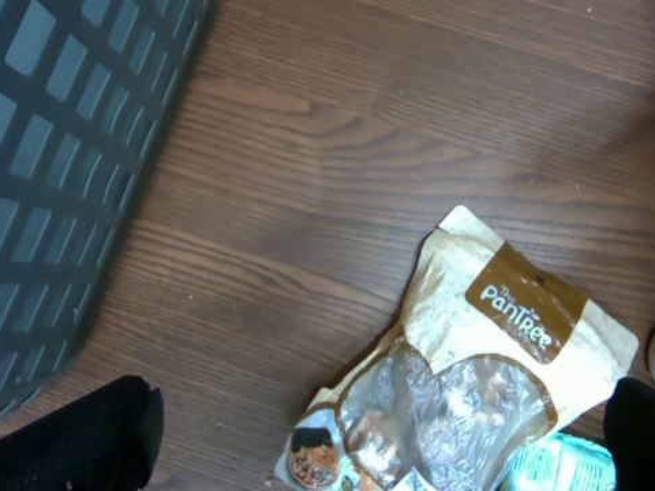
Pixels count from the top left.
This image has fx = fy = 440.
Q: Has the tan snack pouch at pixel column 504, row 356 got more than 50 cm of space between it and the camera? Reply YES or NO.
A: NO
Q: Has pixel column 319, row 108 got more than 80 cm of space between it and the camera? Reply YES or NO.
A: NO
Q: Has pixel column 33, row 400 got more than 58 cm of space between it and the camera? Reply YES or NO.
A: NO
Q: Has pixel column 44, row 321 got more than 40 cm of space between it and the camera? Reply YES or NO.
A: NO
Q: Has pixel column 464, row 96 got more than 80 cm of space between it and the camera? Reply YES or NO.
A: NO
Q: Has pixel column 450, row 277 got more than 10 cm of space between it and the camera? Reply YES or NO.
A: YES
